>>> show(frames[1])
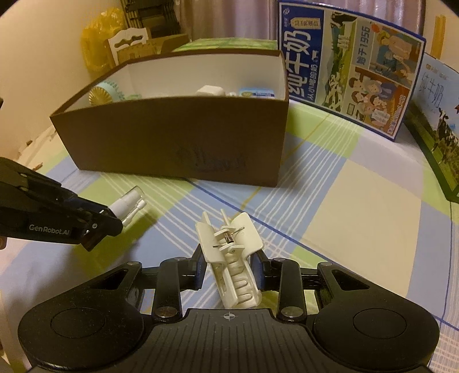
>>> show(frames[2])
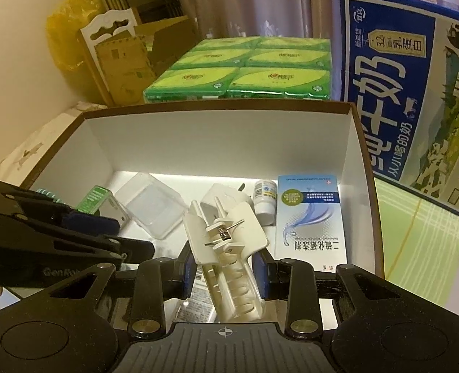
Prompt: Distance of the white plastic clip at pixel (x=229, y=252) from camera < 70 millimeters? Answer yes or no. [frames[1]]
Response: No.

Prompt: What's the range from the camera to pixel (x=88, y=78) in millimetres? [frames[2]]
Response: 1190

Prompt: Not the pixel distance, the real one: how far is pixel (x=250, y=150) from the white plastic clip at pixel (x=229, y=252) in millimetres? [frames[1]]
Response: 130

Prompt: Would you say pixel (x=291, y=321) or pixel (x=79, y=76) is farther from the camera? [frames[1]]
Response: pixel (x=79, y=76)

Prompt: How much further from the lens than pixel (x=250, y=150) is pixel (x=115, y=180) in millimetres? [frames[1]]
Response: 68

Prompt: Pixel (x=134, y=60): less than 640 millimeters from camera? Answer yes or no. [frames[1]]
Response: Yes.

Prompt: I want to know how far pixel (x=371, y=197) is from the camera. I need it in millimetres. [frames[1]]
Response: 245

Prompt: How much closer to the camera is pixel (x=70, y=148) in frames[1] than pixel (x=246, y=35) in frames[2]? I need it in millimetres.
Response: 1056

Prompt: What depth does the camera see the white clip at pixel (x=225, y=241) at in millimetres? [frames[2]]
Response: 131

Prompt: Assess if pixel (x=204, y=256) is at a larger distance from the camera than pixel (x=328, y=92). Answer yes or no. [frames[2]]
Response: No.

